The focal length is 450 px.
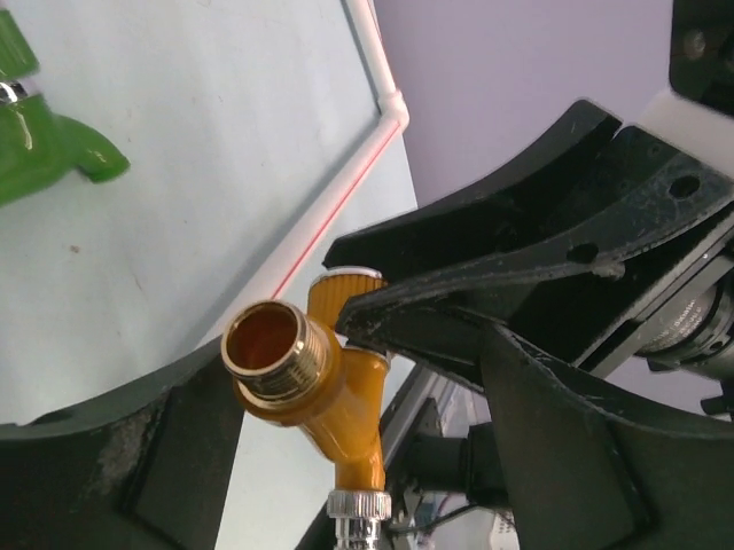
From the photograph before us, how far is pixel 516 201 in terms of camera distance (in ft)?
0.58

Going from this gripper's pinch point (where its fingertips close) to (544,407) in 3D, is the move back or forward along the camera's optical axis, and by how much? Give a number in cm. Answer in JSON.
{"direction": "back", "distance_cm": 5.5}

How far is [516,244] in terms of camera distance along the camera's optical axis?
0.622ft

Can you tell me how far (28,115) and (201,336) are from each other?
14.2 centimetres

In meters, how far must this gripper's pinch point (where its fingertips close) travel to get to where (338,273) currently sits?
0.03

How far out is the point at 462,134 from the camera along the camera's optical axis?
702mm

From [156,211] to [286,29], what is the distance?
246mm

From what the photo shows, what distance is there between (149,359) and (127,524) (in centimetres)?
18.3

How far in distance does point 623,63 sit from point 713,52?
0.55m

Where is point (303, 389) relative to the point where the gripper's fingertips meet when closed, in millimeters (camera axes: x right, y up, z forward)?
(-14, -8, -47)

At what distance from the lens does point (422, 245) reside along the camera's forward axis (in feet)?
0.60

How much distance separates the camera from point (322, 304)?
165 millimetres

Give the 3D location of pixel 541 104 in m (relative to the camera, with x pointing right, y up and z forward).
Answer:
(0.251, 0.256, 0.654)

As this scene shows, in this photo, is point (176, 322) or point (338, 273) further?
point (176, 322)

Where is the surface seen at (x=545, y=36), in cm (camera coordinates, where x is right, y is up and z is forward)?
(24.7, 34.4, 62.8)

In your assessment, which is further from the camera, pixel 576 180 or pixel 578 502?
pixel 576 180

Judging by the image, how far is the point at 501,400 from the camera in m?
0.12

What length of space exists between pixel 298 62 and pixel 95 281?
0.958 ft

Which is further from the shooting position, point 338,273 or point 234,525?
point 234,525

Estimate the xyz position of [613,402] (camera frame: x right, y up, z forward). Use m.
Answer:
(0.045, -0.023, 0.082)

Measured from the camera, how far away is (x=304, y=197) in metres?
0.40

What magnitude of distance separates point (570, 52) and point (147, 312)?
64.8cm

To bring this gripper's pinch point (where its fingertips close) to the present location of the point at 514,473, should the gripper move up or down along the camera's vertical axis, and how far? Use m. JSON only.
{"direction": "down", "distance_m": 0.032}

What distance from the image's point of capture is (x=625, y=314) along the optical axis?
0.468ft

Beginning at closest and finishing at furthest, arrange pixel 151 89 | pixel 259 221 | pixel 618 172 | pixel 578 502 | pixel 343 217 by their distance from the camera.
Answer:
1. pixel 578 502
2. pixel 618 172
3. pixel 151 89
4. pixel 259 221
5. pixel 343 217

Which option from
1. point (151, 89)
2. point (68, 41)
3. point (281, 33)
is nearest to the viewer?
point (68, 41)

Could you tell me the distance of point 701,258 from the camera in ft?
0.45
